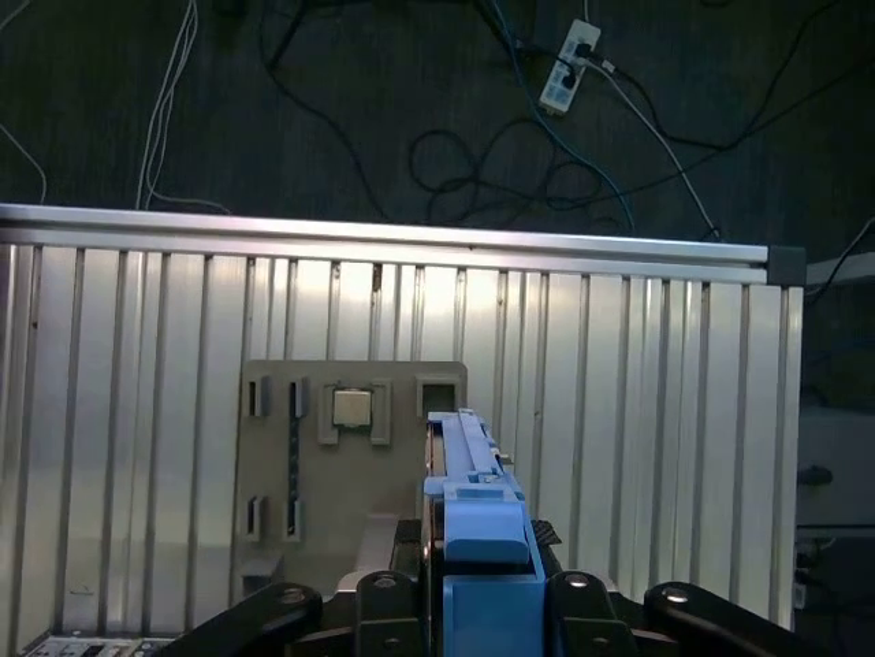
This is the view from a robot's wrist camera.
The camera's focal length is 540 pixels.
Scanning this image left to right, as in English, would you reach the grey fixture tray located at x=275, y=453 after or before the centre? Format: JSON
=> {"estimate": "before"}
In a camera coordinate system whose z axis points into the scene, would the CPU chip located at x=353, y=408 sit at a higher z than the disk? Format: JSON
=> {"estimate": "yes"}
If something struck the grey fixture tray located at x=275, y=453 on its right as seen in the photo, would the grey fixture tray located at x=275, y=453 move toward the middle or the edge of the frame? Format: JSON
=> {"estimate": "the edge"}
